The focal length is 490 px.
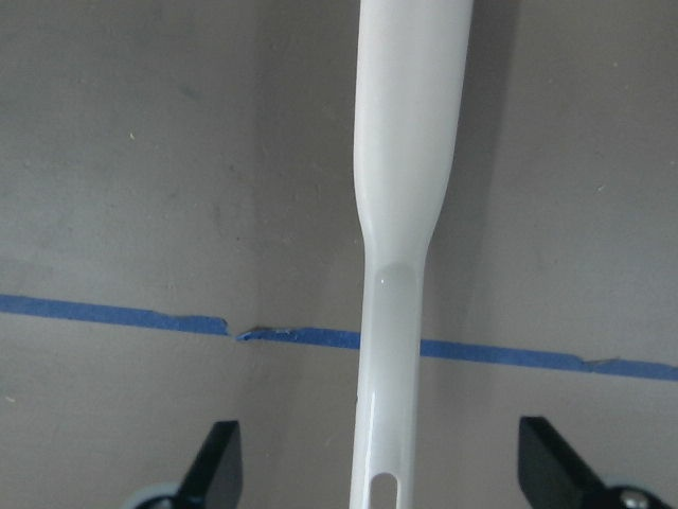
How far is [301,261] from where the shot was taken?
24.9 cm

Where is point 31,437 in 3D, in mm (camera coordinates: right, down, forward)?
(-173, 101, 273)

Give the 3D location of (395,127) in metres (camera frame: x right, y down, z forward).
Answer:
(0.020, -0.047, 0.179)

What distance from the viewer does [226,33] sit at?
21.9 centimetres

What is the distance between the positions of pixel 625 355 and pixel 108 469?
29.7 cm

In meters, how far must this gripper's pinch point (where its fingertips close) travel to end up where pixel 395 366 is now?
0.04

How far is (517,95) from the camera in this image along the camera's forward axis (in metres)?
0.23

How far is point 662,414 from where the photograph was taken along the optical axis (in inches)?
11.01

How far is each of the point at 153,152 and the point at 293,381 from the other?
138 mm

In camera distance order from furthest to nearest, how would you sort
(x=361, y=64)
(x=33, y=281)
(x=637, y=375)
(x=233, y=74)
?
(x=637, y=375), (x=33, y=281), (x=233, y=74), (x=361, y=64)

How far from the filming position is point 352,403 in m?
0.27

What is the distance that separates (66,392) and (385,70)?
234 mm

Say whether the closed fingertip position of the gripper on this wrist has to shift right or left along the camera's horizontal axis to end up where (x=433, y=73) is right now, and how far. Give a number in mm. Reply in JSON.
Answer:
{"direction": "right", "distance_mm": 21}

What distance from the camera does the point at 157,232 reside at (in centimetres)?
24.3

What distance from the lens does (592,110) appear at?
0.759ft

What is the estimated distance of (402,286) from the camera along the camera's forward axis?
7.61 inches

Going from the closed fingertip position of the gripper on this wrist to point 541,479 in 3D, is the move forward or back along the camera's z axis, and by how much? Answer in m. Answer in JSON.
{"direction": "back", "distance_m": 0.031}

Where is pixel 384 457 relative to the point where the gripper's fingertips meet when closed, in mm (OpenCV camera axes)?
(5, 21, 31)

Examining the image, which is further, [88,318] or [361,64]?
[88,318]

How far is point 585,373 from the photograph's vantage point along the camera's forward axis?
10.66 inches

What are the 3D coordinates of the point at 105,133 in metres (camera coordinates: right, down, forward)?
(-0.110, -0.057, 0.229)

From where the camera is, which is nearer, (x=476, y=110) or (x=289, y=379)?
(x=476, y=110)

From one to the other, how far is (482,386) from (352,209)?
0.12 metres

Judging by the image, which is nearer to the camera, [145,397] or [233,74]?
[233,74]

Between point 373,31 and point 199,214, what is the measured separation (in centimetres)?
12.1

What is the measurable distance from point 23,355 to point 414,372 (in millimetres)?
207

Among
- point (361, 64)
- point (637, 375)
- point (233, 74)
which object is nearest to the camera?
point (361, 64)
